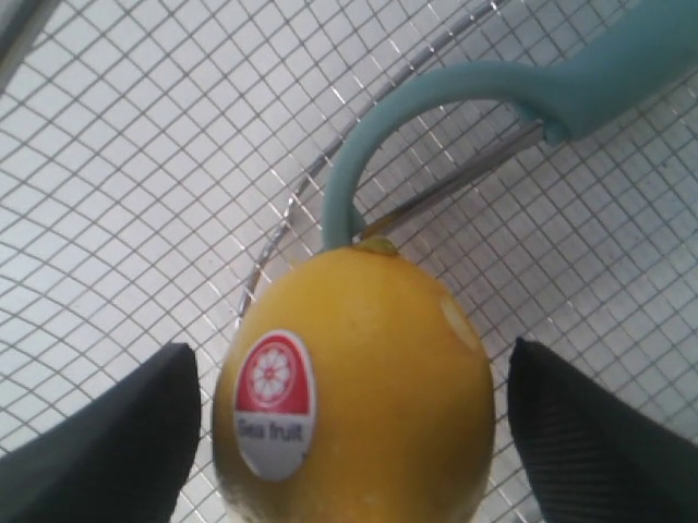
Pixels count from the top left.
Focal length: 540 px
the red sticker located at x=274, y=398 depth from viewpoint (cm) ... 9.0
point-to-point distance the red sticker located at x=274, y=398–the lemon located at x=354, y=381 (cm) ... 1.4
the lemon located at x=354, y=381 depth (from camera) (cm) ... 8.8
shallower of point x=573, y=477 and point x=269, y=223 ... point x=573, y=477
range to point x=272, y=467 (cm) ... 8.8
